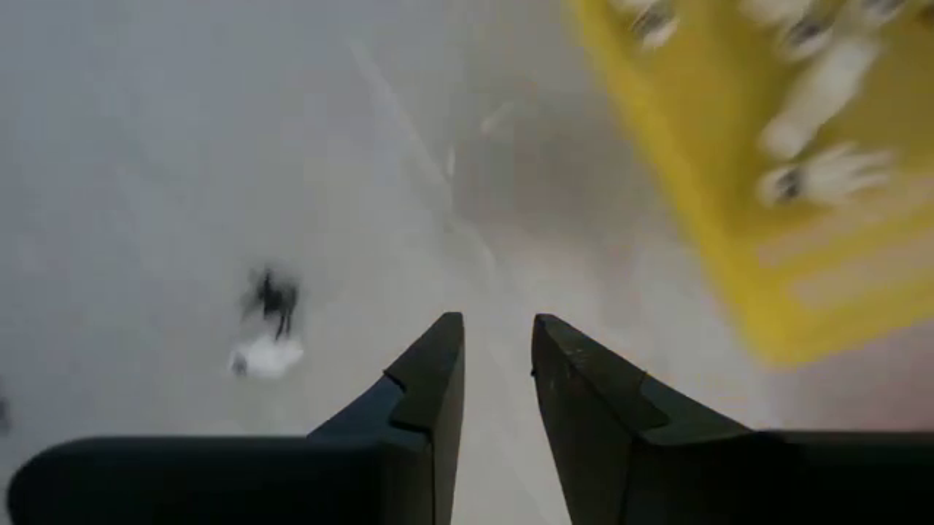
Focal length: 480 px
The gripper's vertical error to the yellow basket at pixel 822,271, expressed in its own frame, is 0.7 cm up.
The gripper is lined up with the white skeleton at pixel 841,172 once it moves 10.4 cm to the right and 3.1 cm up.
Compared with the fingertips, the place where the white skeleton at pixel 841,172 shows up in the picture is higher.
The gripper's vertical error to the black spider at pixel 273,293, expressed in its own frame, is 3.3 cm down.
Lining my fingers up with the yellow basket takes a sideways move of 9.0 cm to the right.
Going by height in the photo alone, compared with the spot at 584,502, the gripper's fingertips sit higher.
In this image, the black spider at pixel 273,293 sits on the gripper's left.
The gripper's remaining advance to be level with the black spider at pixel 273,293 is 10.1 cm.
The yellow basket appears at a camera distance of 13.2 cm.
